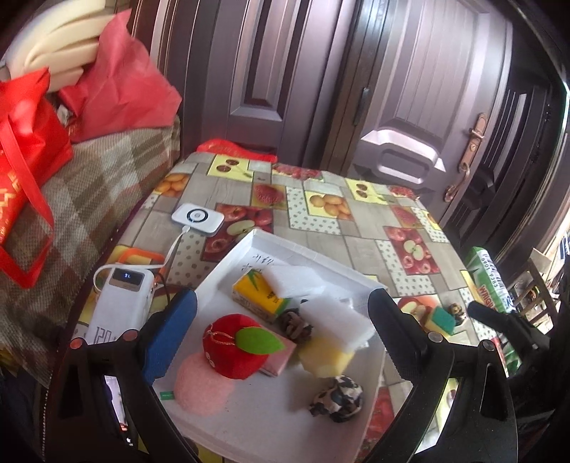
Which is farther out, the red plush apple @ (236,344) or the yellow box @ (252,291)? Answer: the yellow box
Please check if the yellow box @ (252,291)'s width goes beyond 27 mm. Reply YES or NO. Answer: YES
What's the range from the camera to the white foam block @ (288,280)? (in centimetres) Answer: roughly 29.0 cm
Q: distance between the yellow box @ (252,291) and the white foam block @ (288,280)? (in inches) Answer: roughly 2.0 in
